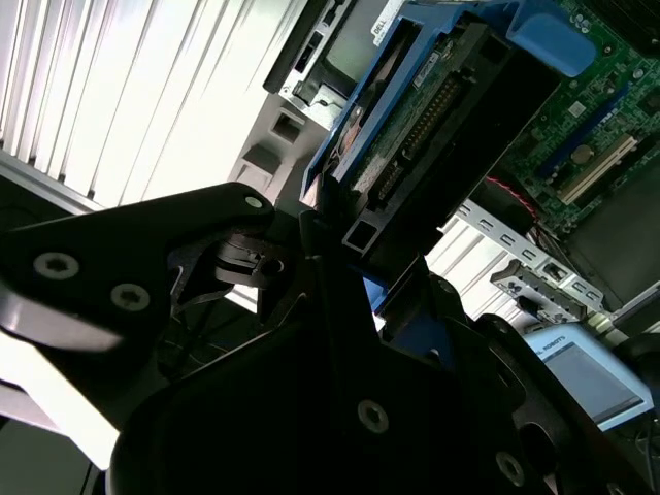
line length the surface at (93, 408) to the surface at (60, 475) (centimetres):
127.4
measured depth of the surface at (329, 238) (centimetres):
11.3
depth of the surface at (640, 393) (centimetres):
54.0
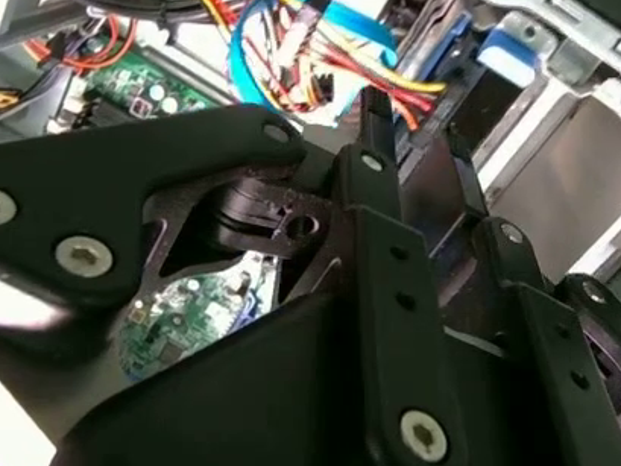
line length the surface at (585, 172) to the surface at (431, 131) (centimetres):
11.6
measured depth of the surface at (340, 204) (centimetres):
10.7
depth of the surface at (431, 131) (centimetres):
18.0
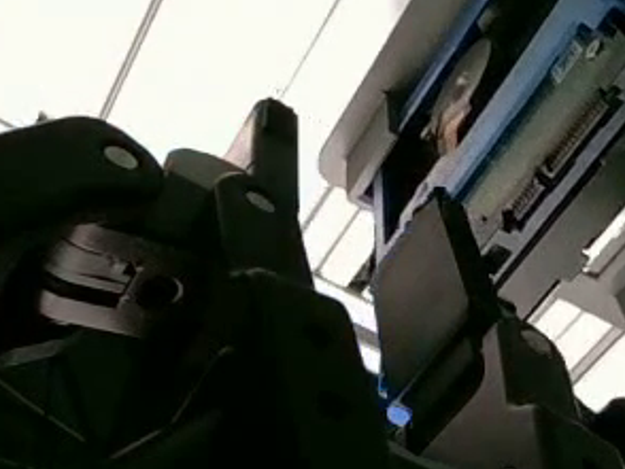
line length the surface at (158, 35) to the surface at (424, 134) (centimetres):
12.0
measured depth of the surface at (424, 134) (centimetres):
29.5
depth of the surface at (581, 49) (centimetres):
20.7
